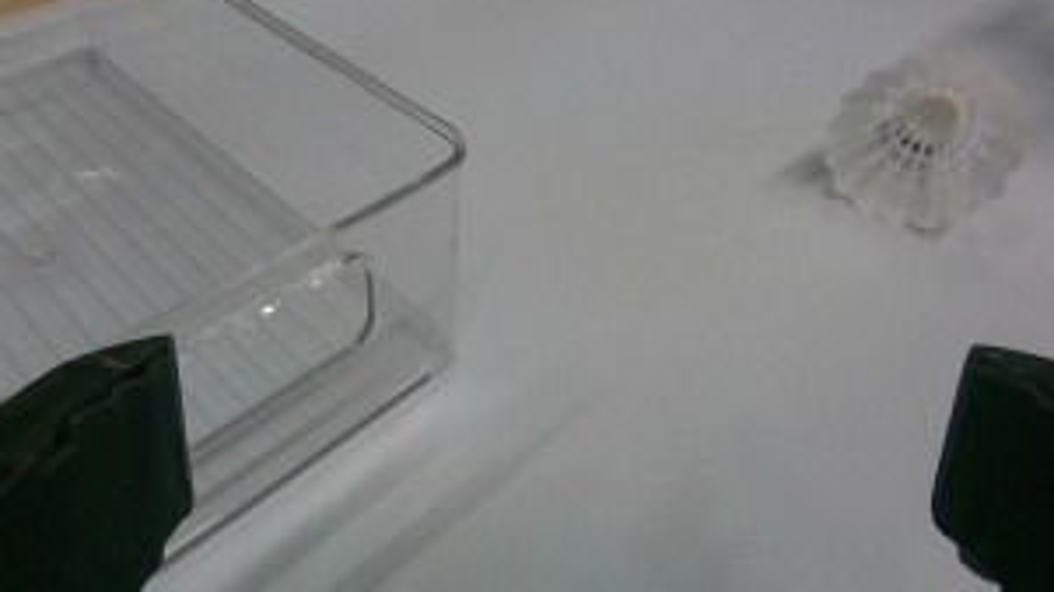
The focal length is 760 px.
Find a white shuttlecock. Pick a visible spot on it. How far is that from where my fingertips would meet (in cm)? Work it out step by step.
Where the fingertips would meet: at (555, 390), depth ≈ 11.4 cm
White shuttlecock: at (929, 124), depth ≈ 27.7 cm
Ahead = object depth - fingertip depth = 27.7 - 11.4 = 16.3 cm
Right of the fingertips ≈ 15.2 cm
Down from the fingertips ≈ -8.7 cm
Distance = sqrt(ahead^2 + right^2 + down^2) = sqrt(16.3^2 + 15.2^2 + (-8.7)^2) = 23.9 cm
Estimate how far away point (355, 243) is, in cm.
16.7
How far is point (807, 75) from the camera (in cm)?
36.4
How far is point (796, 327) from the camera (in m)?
0.254
